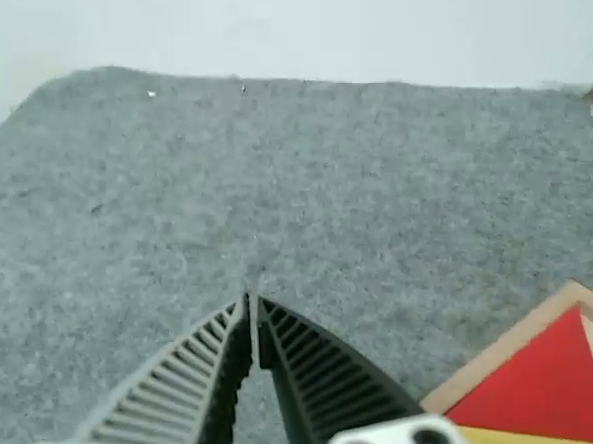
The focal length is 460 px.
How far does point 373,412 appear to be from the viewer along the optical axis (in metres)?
0.081

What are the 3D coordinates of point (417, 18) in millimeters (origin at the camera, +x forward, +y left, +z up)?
(414, -109, 183)

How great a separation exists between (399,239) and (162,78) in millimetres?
346

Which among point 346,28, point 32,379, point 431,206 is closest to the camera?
point 32,379

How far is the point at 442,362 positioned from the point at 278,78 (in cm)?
34.5

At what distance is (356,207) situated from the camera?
31.3 centimetres

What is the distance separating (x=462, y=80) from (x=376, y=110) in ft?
0.298

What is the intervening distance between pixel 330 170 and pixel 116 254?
163 mm

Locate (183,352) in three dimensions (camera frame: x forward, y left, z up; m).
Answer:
(0.098, 0.024, -0.028)

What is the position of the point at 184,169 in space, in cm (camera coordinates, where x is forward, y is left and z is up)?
(36.9, 9.0, 4.2)

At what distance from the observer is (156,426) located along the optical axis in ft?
0.257

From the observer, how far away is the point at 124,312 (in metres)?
0.266

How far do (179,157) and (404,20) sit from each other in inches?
9.30

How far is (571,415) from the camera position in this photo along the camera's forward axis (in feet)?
0.610

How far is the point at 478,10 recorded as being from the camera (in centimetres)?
40.0

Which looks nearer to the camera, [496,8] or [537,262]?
[537,262]

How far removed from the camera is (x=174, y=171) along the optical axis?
0.368 meters

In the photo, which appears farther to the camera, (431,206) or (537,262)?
(431,206)

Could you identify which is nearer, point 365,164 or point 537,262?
point 537,262

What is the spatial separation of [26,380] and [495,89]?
0.419 meters

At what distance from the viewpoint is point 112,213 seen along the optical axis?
1.101 feet

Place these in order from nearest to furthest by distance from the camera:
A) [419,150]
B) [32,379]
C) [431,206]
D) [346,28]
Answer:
[32,379] → [431,206] → [419,150] → [346,28]

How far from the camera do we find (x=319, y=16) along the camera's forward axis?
43.3 cm
